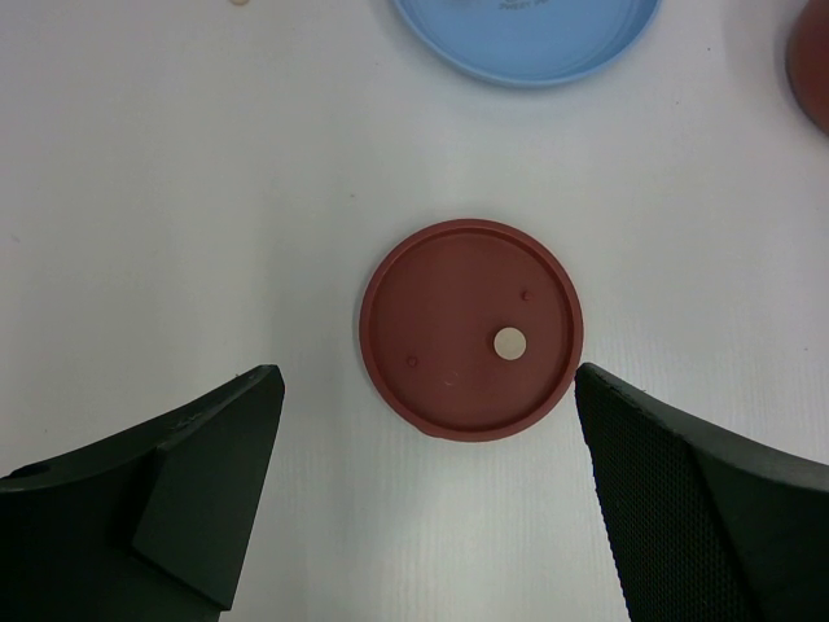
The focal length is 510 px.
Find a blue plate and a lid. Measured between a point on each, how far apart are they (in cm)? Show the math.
Blue plate: pixel (531, 44), depth ≈ 36.0 cm
Lid: pixel (473, 331), depth ≈ 33.5 cm
Gap in the image plane ≈ 20.9 cm
Depth gap = 36.0 - 33.5 = 2.5 cm
Total distance = √(gap in the image plane² + depth gap²) = √(20.9² + 2.5²) = 21.0 cm
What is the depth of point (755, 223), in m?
0.355
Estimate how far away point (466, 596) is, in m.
0.316
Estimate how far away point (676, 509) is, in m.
0.088
